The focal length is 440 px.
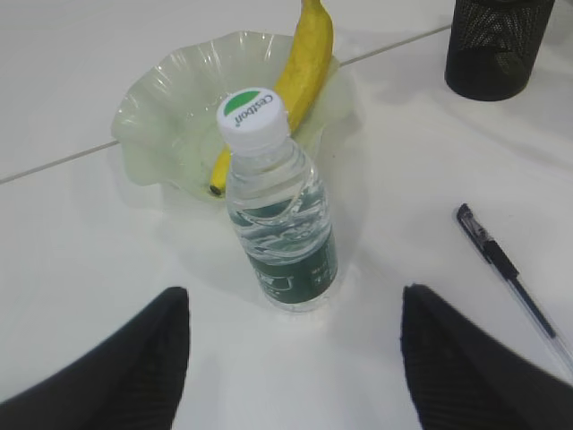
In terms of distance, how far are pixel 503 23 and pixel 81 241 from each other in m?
0.413

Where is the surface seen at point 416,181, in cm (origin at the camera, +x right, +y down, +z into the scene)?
(11.3, -1.6, 38.6)

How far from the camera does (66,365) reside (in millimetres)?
333

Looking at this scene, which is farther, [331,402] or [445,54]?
[445,54]

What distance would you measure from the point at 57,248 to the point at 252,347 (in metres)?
0.211

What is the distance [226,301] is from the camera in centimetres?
34.4

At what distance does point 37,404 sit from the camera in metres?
0.068

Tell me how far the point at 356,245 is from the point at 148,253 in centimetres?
17.9

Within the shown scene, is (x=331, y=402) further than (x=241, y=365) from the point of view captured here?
No

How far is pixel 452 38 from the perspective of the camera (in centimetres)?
41.9

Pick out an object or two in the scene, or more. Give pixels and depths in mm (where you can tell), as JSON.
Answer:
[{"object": "banana", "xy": [295, 72], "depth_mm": 406}, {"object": "upright water bottle", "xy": [279, 211]}, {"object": "plate", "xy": [161, 134], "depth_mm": 440}]

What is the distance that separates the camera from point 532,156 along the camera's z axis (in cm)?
38.4

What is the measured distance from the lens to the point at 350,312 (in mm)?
323

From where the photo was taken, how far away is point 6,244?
415mm

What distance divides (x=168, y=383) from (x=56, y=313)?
30.9 centimetres

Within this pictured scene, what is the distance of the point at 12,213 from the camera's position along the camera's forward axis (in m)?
0.438

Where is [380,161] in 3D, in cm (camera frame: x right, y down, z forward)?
(8.6, -3.5, 40.6)

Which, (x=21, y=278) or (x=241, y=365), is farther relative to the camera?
(x=21, y=278)
